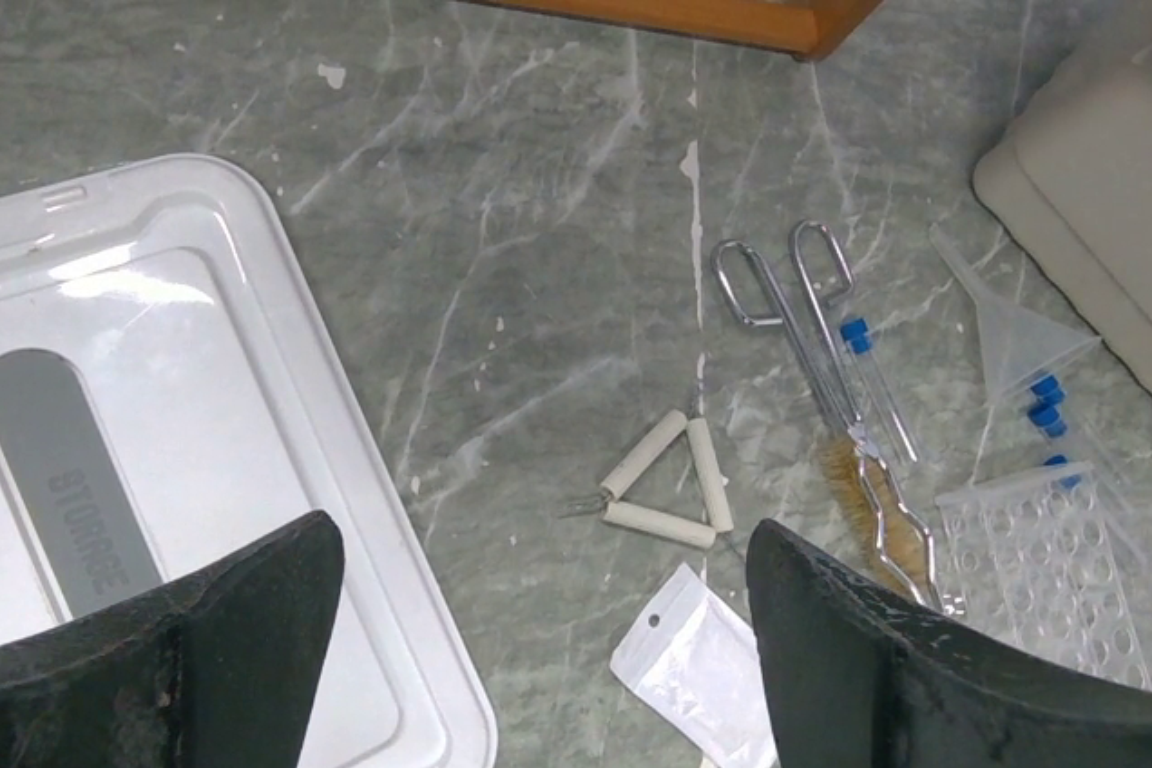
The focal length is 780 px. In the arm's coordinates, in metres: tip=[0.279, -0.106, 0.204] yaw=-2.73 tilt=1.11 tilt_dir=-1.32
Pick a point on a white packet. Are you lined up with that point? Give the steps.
White packet: at (685, 656)
Where the gripper would land if lowered vertically: (421, 564)
Gap right in the picture: about 0.123 m
Gap up in the picture: about -0.039 m
Picture right, in the arm's axes = (cos(yaw), sin(yaw)) = (cos(-2.73), sin(-2.73)) = (-0.916, -0.400)
Picture up, in the arm's axes = (-sin(yaw), cos(yaw)) = (0.400, -0.916)
Move = gap right * picture right + gap up * picture up = 0.123 * (-0.916, -0.400) + (-0.039) * (0.400, -0.916) = (-0.128, -0.013) m
Target = tip + move = (0.279, -0.106) + (-0.128, -0.013) = (0.151, -0.119) m
Distance to move = sqrt((-0.128)^2 + (-0.013)^2) = 0.129 m
Lined up (within 0.02 m)? 0.129 >= 0.02, so no
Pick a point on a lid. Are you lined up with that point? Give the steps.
Lid: at (71, 326)
Where the gripper would land if lowered vertically: (421, 564)
Gap right in the picture: about -0.137 m
Gap up in the picture: about 0.086 m
Picture right, in the arm's axes = (cos(yaw), sin(yaw)) = (cos(-2.73), sin(-2.73)) = (-0.916, -0.400)
Picture up, in the arm's axes = (-sin(yaw), cos(yaw)) = (0.400, -0.916)
Move = gap right * picture right + gap up * picture up = -0.137 * (-0.916, -0.400) + 0.086 * (0.400, -0.916) = (0.160, -0.024) m
Target = tip + move = (0.279, -0.106) + (0.160, -0.024) = (0.439, -0.130) m
Distance to move = sqrt(0.160^2 + (-0.024)^2) = 0.162 m
Lined up (within 0.02 m)? 0.162 >= 0.02, so no
